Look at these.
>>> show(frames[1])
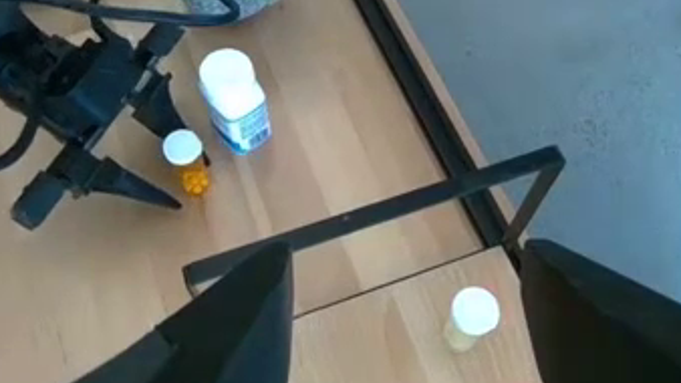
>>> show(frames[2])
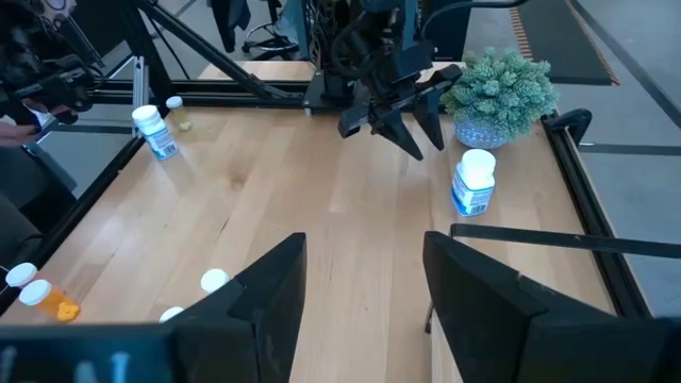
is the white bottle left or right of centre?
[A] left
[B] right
B
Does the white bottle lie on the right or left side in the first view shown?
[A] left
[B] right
A
